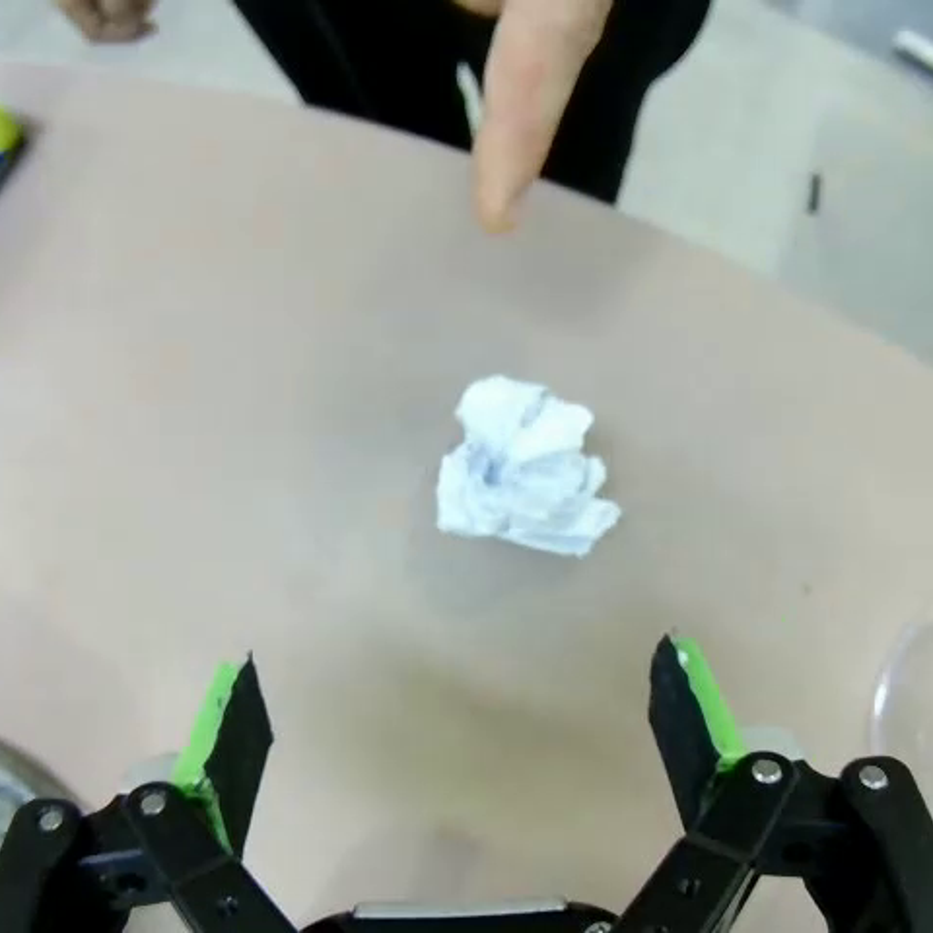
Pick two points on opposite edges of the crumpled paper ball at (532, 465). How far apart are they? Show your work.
Physical size ≈ 4.6 cm
Endpoints: (452, 450), (605, 480)
Apparent size = sqrt((605 - 452)^2 + (480 - 450)^2) = 156 px
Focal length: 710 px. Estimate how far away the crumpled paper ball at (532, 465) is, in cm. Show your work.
Depth = focal length * physical size / apparent size = 710 * 4.6 / 156 = 20.9 cm
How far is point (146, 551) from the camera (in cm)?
23.9
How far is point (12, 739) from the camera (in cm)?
23.8
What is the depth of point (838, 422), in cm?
22.0
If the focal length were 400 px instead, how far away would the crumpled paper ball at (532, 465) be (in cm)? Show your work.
Depth = focal length * physical size / apparent size = 400 * 4.6 / 156 = 11.8 cm
